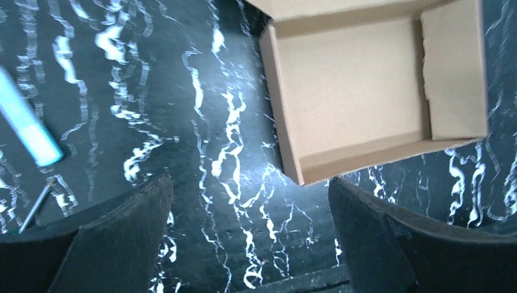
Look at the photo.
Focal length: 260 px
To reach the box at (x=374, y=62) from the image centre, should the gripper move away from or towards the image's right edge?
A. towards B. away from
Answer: A
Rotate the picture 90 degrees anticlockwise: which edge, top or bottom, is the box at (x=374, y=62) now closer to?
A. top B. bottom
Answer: A
